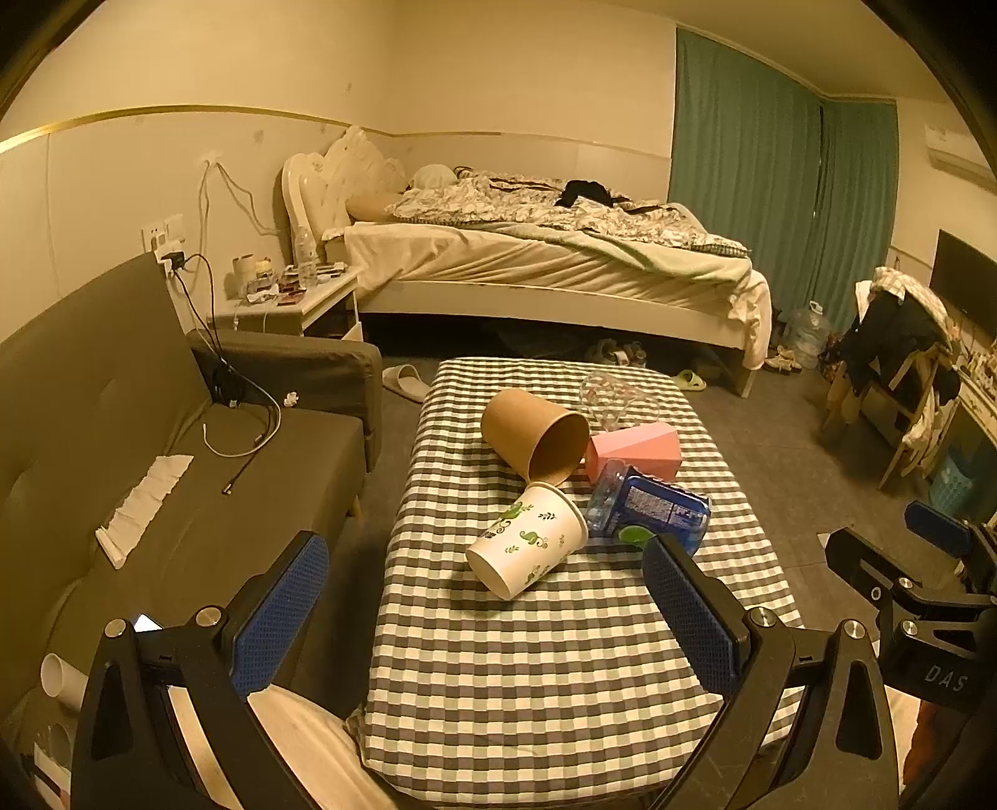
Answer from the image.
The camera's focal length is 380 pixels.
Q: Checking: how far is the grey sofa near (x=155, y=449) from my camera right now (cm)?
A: 64.5
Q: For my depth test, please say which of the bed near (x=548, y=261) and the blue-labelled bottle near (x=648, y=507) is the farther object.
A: bed
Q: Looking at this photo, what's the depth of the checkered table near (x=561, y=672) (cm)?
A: 23.8
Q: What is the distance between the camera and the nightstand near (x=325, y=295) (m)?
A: 1.047
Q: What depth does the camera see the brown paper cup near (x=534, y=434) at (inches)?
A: 13.6
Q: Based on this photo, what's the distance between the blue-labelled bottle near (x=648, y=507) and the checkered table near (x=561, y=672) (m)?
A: 0.152
